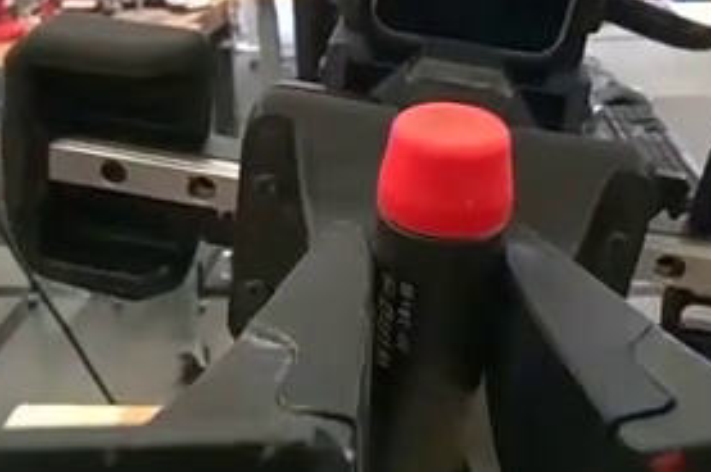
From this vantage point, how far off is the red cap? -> 8 cm, roughly.
